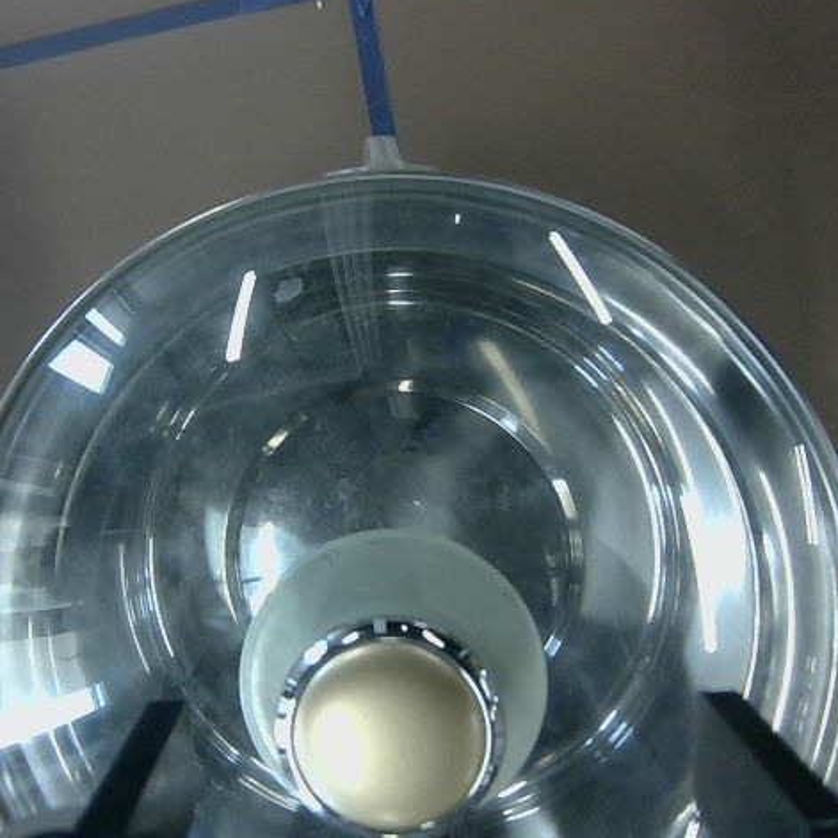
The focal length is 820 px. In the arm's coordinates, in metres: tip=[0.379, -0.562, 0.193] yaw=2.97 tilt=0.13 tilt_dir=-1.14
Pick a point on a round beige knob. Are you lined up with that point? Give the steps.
Round beige knob: at (392, 735)
Where the gripper would land: (436, 714)
Gap right in the picture ≈ -0.009 m
Gap up in the picture ≈ -0.003 m
Picture right, in the arm's axes = (cos(yaw), sin(yaw)) = (cos(2.97), sin(2.97)) = (-0.985, 0.171)
Picture up, in the arm's axes = (-sin(yaw), cos(yaw)) = (-0.171, -0.985)
Move = gap right × picture right + gap up × picture up = -0.009 × (-0.985, 0.171) + (-0.003) × (-0.171, -0.985) = (0.009, 0.001) m
New position = tip + move = (0.379, -0.562) + (0.009, 0.001) = (0.388, -0.561) m
Length of the move = √(0.009² + 0.001²) = 0.009 m
Lined up (within 0.02 m)? 0.009 < 0.02, so yes
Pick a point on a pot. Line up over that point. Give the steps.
Pot: at (399, 472)
Where the gripper would land: (436, 714)
Gap right in the picture ≈ -0.014 m
Gap up in the picture ≈ 0.038 m
Picture right, in the arm's axes = (cos(yaw), sin(yaw)) = (cos(2.97), sin(2.97)) = (-0.985, 0.171)
Picture up, in the arm's axes = (-sin(yaw), cos(yaw)) = (-0.171, -0.985)
Move = gap right × picture right + gap up × picture up = -0.014 × (-0.985, 0.171) + 0.038 × (-0.171, -0.985) = (0.007, -0.040) m
New position = tip + move = (0.379, -0.562) + (0.007, -0.040) = (0.386, -0.602) m
Length of the move = √(0.007² + (-0.040)²) = 0.041 m
Lined up before moving (within 0.02 m)? 0.041 ≥ 0.02, so no
